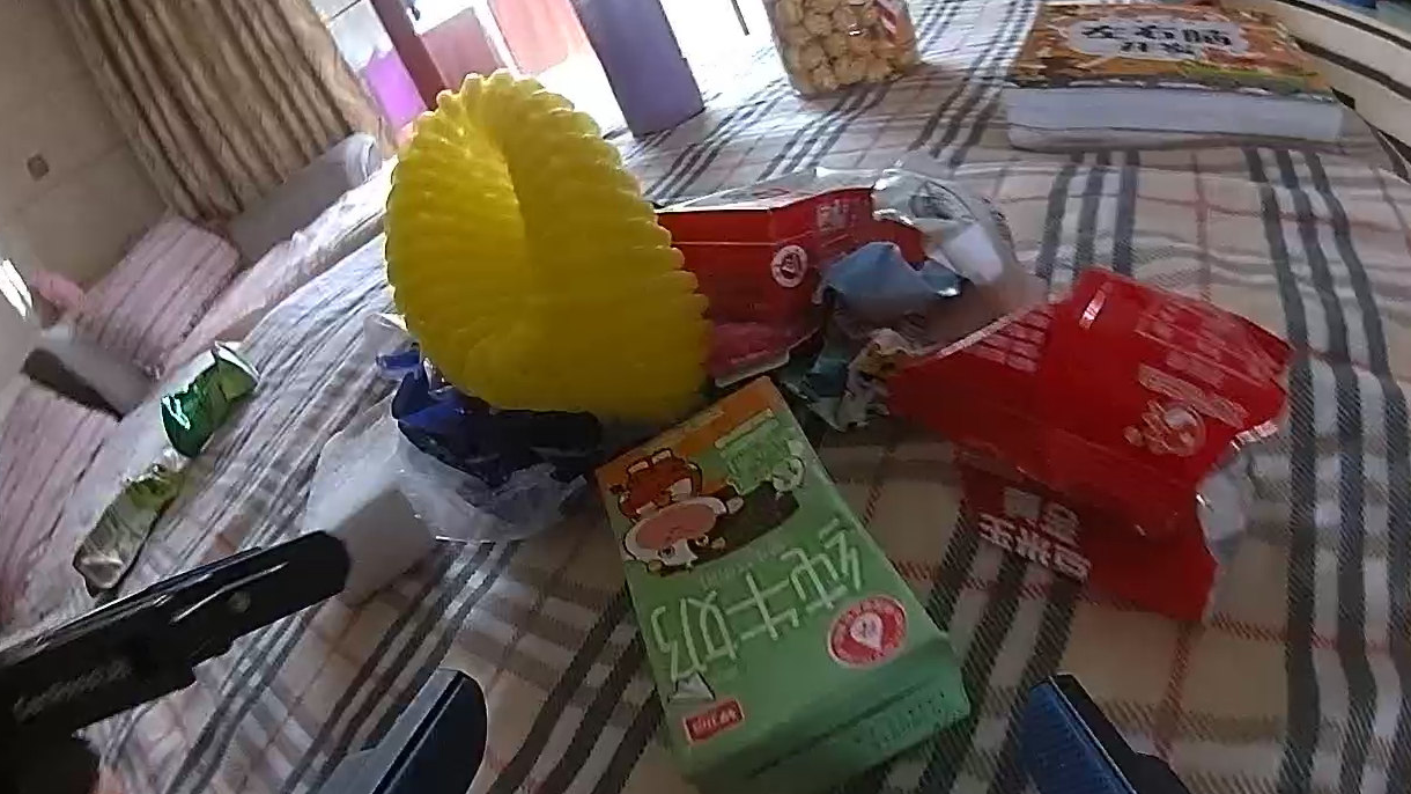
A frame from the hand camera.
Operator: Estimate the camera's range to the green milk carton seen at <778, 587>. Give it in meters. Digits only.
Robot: 0.128
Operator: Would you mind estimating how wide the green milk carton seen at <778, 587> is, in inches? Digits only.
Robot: 1.8
